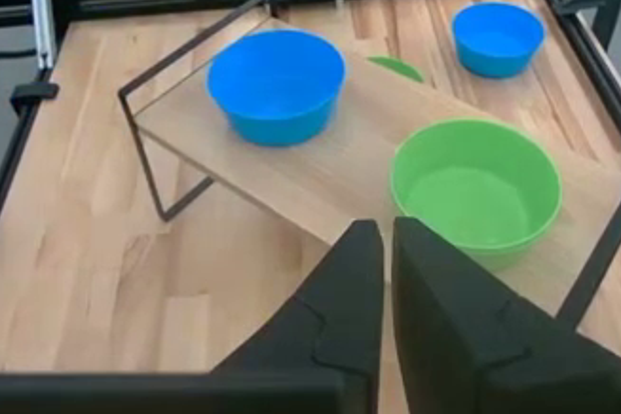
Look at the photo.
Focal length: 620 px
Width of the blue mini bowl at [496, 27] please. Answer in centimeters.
11.1
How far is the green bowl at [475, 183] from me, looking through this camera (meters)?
0.475
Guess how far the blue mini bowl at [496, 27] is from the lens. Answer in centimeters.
83.6
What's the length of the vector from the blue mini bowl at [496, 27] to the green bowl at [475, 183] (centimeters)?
42.1
